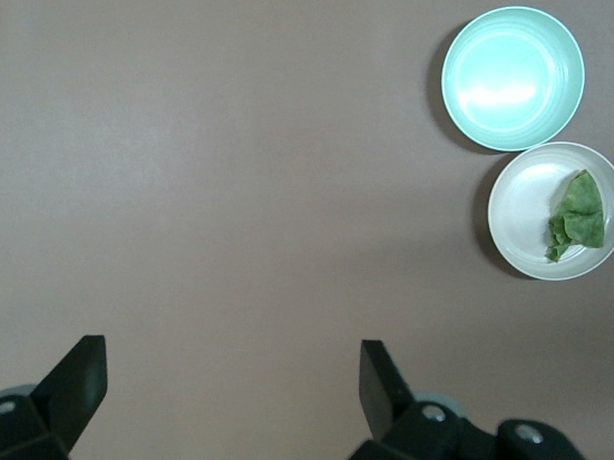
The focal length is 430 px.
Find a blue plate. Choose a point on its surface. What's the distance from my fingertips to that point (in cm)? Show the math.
Where the fingertips would meet: at (233, 360), depth ≈ 16.4 cm
Blue plate: at (514, 67), depth ≈ 61.4 cm
Ahead = object depth − fingertip depth = 61.4 − 16.4 = 45.0 cm
Right of the fingertips ≈ 37.4 cm
Down from the fingertips ≈ -24.9 cm
Straight-line distance = √(ahead² + right² + down²) = √(45.0² + 37.4² + (-24.9)²) = 63.6 cm
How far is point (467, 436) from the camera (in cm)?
10.1
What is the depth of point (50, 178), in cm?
63.5
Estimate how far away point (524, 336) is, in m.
0.643
